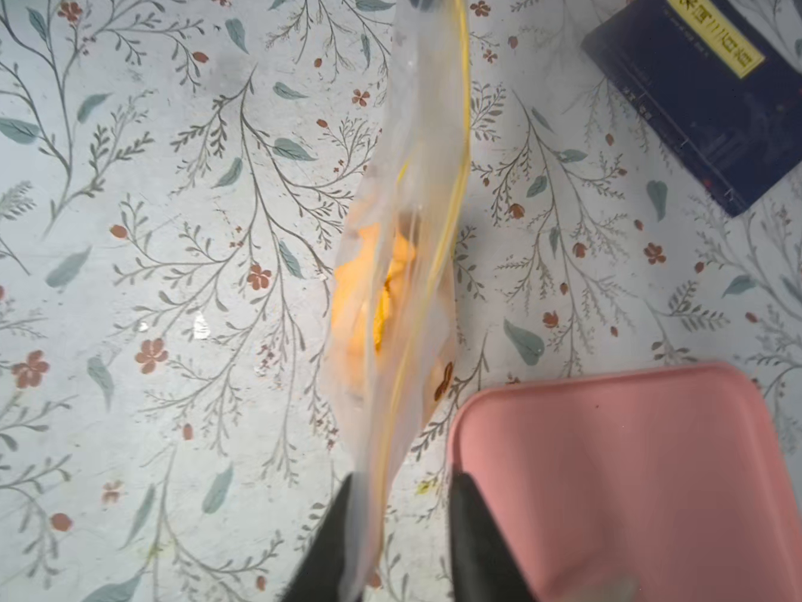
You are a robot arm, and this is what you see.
The pink tray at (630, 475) lies roughly twenty-two centimetres from the fingertips.
